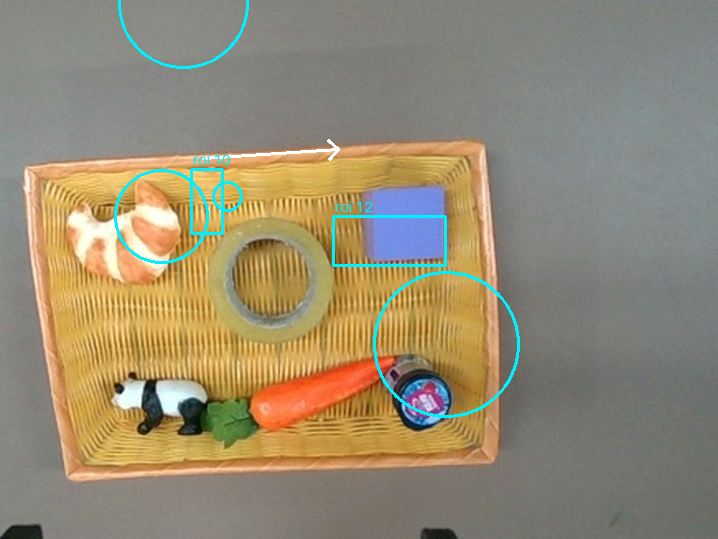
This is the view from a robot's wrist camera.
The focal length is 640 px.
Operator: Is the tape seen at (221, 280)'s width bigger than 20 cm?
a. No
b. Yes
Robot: a
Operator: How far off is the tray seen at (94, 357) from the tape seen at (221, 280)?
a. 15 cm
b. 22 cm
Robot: a
